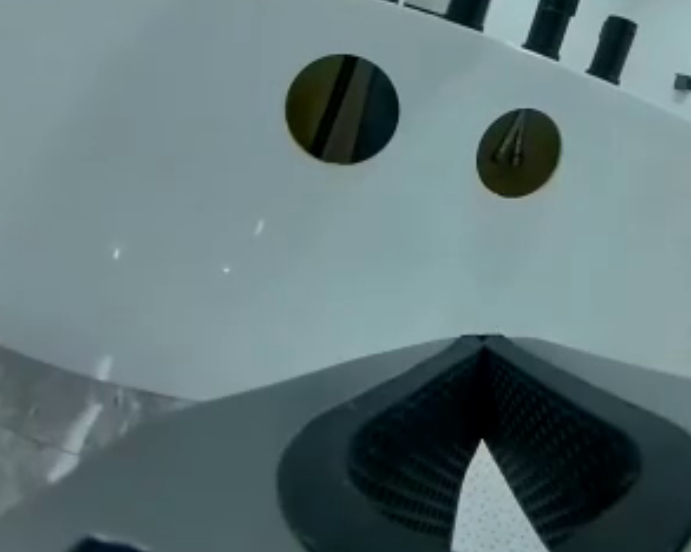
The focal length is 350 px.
In the real scene, the spot at (404, 211) and the spot at (373, 114) are separated by 4.4 inches, point to point.
From the camera's viewpoint, the closer of the spot at (595, 307) and the spot at (300, 95) is the spot at (300, 95).
The spot at (387, 291) lies at roughly 17.8 inches from the camera.
In this image, the depth of the spot at (300, 83) is roughly 12.3 inches.
Relative to the camera, the spot at (166, 22) sits at a depth of 11.0 inches.
For the spot at (404, 211) versus the spot at (373, 114), closer to the camera is the spot at (373, 114).
The spot at (300, 95) and the spot at (387, 291) sit about 9.8 inches from each other.
